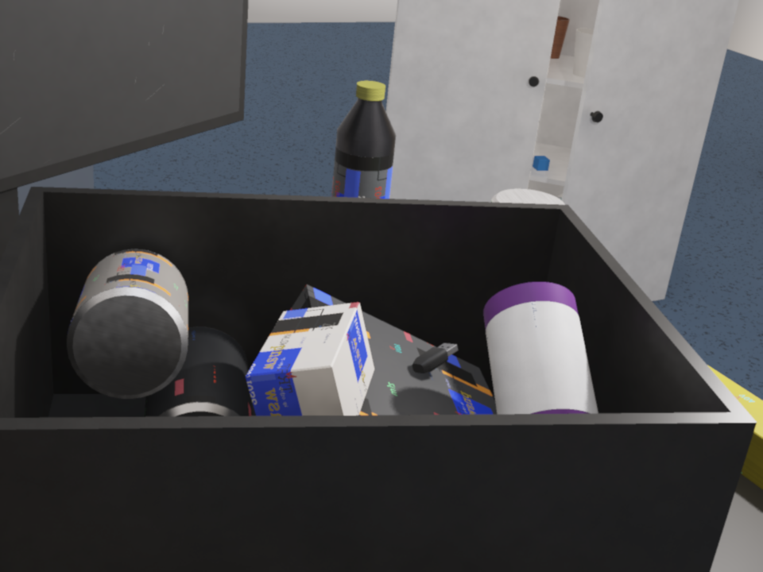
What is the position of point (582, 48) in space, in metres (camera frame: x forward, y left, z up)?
(2.608, -0.523, 0.618)

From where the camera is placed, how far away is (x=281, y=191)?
319.6 cm

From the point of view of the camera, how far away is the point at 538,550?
1.747 ft

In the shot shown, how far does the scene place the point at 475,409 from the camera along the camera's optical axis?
681 mm

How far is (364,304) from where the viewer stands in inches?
30.74

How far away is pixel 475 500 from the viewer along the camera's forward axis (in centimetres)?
51.0

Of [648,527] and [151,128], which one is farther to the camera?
[151,128]

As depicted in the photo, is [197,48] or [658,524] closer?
[658,524]

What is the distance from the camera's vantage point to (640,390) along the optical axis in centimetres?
63.0

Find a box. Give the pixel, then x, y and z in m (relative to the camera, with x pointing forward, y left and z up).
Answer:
[313, 364], at (0.521, 0.035, -0.041)

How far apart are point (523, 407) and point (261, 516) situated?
181mm

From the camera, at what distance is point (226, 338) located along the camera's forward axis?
0.740 metres

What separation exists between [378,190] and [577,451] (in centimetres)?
60.2

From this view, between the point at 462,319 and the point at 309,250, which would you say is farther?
the point at 462,319

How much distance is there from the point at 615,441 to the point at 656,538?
7.4 cm

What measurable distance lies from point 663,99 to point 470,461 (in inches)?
82.67

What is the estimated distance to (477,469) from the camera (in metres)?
0.501

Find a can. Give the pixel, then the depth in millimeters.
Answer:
[130, 325], 622 millimeters

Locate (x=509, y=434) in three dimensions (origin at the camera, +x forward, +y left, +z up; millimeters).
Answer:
(495, -63, -74)
